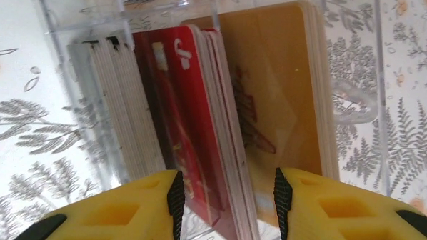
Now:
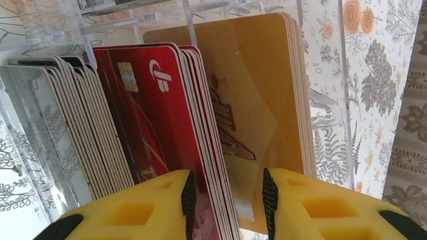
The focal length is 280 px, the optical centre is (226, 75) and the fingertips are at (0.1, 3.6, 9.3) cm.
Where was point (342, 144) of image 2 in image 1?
[419, 132]
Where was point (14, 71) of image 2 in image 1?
[77, 48]
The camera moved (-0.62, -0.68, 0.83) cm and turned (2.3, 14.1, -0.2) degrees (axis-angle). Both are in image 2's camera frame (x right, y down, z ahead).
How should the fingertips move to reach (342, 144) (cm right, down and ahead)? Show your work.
Match in image 1: (419, 132)
Lens distortion: too large to triangulate
Depth ≈ 31.7 cm
Right of the camera ≈ 13.3 cm
Down from the camera ≈ 7.9 cm
From the fingertips = (right, down, depth) - fingertips = (13.3, 7.9, 31.7) - (0.1, 3.6, 9.3) = (13.2, 4.3, 22.4) cm
Would closing now pinch that exact spot? no
